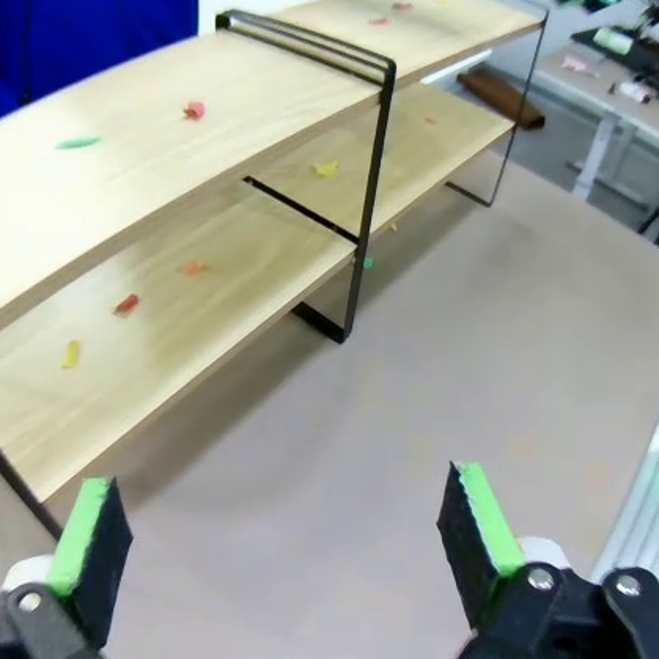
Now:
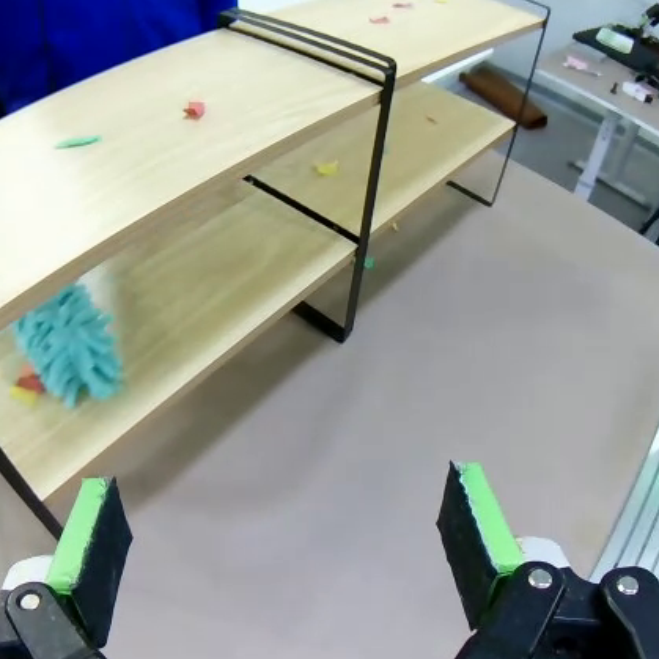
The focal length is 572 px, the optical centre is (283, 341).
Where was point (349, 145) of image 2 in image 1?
[349, 146]
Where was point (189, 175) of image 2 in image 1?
[189, 175]
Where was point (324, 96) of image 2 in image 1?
[324, 97]
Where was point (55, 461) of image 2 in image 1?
[56, 462]
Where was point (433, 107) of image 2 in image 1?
[432, 108]
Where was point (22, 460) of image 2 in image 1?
[22, 460]
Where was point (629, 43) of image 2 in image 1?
[627, 43]
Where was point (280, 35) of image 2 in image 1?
[279, 36]
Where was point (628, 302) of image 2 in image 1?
[627, 303]
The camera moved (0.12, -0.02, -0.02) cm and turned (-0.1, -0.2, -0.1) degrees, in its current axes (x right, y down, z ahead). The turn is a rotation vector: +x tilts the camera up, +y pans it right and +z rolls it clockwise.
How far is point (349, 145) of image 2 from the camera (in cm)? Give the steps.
In image 1: (349, 146)
Lens distortion: too large to triangulate
Estimated depth ≈ 71.0 cm
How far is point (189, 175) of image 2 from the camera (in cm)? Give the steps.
In image 1: (189, 175)
Lens distortion: too large to triangulate
Estimated depth ≈ 35.5 cm
